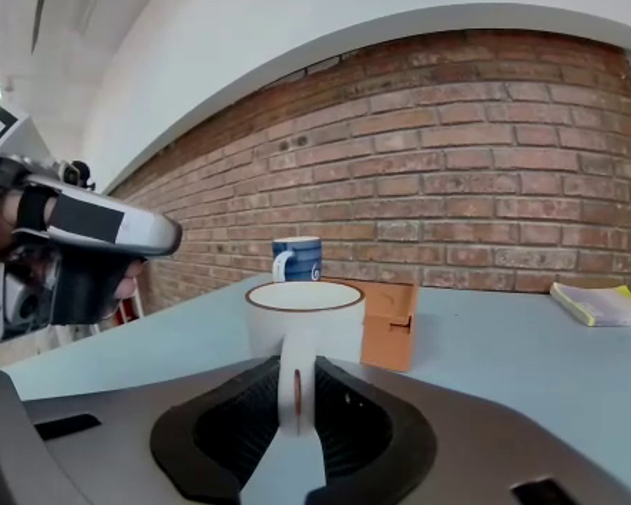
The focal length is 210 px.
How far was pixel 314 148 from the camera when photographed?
2.034ft

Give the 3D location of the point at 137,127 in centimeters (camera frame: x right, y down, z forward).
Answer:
(-103.0, -75.3, 91.8)

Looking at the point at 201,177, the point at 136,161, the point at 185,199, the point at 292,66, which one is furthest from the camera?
the point at 136,161

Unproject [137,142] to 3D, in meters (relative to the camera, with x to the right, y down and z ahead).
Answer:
(-1.028, -0.656, 0.940)

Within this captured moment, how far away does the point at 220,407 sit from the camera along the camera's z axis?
2.29 inches

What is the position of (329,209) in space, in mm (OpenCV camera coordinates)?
(43, -126, 630)

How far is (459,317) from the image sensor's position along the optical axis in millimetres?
359

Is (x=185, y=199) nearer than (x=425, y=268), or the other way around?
(x=425, y=268)

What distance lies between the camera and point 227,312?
439 millimetres

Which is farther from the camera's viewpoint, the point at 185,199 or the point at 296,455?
the point at 185,199

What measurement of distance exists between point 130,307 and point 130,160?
156.6 centimetres

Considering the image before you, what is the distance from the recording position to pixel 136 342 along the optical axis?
0.30 metres

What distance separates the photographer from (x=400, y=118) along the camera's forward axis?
49.5cm

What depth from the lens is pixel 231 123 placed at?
0.76 m

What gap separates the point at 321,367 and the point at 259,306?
4.8 cm

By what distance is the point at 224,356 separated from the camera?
28.4 centimetres

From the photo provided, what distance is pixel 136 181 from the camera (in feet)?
4.27

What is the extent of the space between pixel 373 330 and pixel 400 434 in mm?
210

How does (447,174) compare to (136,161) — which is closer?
(447,174)

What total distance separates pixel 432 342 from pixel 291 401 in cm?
28.5

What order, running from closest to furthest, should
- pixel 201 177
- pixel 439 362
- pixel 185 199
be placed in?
pixel 439 362 → pixel 201 177 → pixel 185 199

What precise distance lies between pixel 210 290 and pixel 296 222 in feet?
2.04

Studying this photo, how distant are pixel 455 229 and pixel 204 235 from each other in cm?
97.7
